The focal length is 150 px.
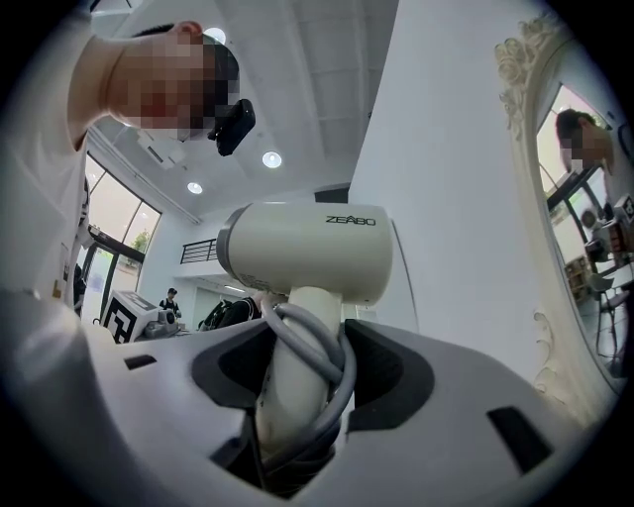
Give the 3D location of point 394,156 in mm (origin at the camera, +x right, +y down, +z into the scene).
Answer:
(528, -612, 836)

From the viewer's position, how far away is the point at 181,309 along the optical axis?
4.310 meters

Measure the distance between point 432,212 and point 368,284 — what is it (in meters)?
0.733

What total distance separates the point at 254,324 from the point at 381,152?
137.3 centimetres

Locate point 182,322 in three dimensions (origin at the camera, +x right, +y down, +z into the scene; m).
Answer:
(-4.971, 2.761, 4.190)

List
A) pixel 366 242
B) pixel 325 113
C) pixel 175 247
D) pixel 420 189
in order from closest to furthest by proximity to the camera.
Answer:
1. pixel 366 242
2. pixel 420 189
3. pixel 325 113
4. pixel 175 247

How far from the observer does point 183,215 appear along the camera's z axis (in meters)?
4.790

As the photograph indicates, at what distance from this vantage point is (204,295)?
543.8cm

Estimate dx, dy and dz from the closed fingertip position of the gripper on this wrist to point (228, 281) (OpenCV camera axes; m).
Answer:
(-3.207, 1.163, 4.920)

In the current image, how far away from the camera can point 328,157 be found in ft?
14.635

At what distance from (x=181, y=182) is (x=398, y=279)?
252.33 inches

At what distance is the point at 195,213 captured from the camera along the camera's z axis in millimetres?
5042

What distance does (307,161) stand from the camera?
14.552ft

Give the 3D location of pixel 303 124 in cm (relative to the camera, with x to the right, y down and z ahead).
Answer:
(-32.4, -348.7, 346.9)

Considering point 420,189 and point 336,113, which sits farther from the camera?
point 336,113

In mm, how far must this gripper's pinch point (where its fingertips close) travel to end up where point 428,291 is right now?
848

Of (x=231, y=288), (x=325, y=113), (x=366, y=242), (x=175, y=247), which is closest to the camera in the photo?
(x=366, y=242)

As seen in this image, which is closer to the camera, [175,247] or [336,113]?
[336,113]

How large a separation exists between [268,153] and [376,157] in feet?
12.226

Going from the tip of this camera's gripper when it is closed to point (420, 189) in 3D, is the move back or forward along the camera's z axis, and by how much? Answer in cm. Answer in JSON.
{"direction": "forward", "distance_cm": 53.8}

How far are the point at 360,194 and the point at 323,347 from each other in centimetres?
227.9

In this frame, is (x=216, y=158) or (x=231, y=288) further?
(x=231, y=288)

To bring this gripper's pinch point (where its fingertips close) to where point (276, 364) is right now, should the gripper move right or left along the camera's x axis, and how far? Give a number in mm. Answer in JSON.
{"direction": "left", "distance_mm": 19}

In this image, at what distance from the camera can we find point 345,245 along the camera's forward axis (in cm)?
9.4

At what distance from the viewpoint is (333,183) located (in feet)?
15.140

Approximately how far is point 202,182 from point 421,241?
19.747 ft

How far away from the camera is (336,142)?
4.040 metres
